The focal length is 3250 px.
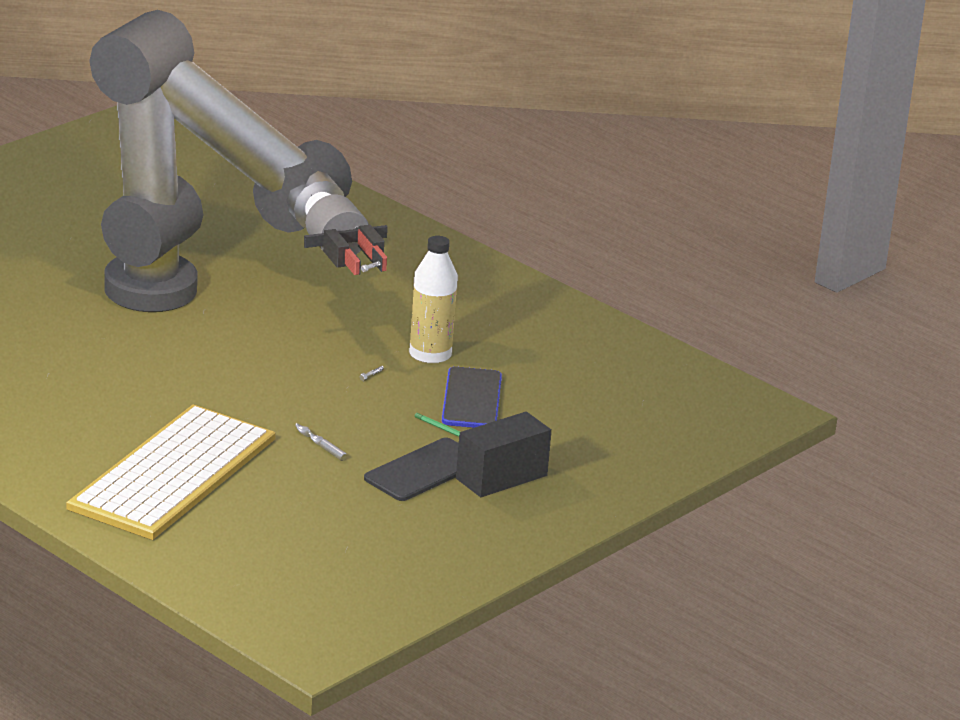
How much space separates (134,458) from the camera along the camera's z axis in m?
4.224

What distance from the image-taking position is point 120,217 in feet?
14.961

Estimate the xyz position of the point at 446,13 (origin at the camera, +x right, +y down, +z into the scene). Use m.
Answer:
(-0.075, -0.775, 7.273)

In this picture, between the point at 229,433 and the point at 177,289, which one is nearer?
the point at 229,433

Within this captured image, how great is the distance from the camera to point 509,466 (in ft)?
13.913

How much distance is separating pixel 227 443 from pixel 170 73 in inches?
21.80

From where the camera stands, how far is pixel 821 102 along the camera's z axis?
7387mm

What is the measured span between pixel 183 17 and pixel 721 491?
324.0 centimetres

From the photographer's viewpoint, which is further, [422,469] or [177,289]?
[177,289]

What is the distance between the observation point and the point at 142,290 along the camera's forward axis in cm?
459.1

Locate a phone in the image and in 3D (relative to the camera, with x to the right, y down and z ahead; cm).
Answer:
(471, 397), at (-1.2, 5.1, 444.5)

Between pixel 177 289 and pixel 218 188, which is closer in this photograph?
pixel 177 289

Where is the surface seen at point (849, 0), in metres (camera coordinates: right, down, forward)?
(0.826, -0.803, 7.266)

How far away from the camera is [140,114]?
4494mm

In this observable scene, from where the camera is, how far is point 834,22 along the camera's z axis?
23.923 feet

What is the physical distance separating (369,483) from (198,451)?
228 mm

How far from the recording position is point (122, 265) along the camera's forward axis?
4.651m

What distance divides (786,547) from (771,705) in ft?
1.640
